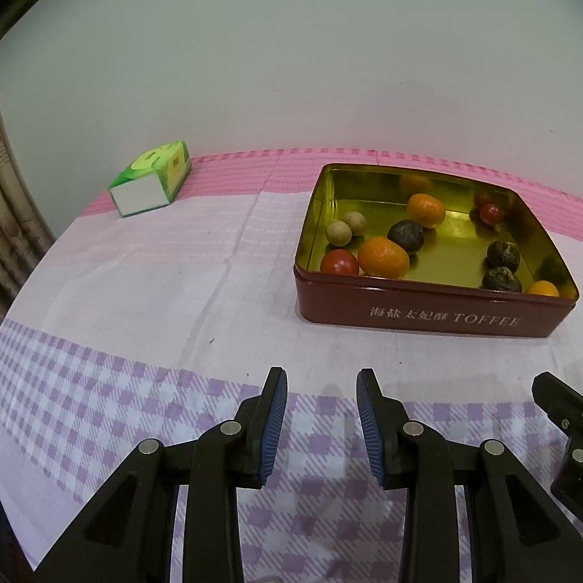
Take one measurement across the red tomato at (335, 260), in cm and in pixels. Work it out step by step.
True size: about 2.9 cm
Endpoints: (322, 259), (358, 263)
Size in pixels = sqrt((358 - 322)^2 + (263 - 259)^2) = 36 px
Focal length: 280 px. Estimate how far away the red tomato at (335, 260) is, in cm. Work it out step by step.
Depth = focal length * true size / size in pixels = 280 * 2.9 / 36 = 22.6 cm
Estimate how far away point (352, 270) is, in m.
0.210
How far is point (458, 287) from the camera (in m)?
0.159
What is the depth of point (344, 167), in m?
0.277
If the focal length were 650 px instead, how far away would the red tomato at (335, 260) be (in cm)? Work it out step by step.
Depth = focal length * true size / size in pixels = 650 * 2.9 / 36 = 52.4 cm
